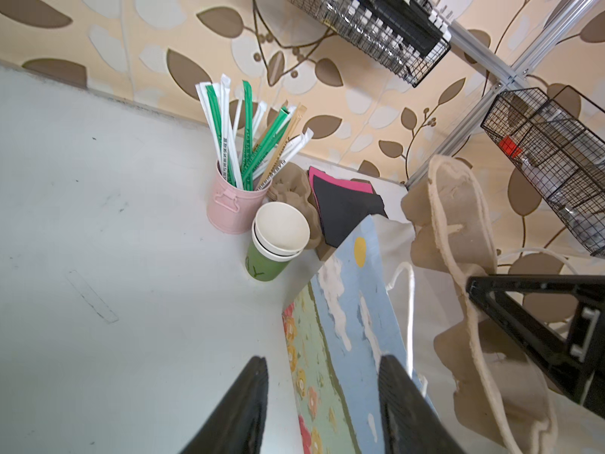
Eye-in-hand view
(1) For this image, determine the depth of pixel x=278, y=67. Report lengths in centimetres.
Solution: 59.5 centimetres.
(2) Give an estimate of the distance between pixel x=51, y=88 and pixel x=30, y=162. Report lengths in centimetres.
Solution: 18.8 centimetres.
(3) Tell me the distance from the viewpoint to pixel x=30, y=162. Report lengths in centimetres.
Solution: 43.4 centimetres.
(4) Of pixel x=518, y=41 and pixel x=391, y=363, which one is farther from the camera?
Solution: Pixel x=518, y=41.
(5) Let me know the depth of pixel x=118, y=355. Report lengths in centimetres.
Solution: 33.8 centimetres.
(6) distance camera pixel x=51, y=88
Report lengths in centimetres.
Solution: 52.9 centimetres.
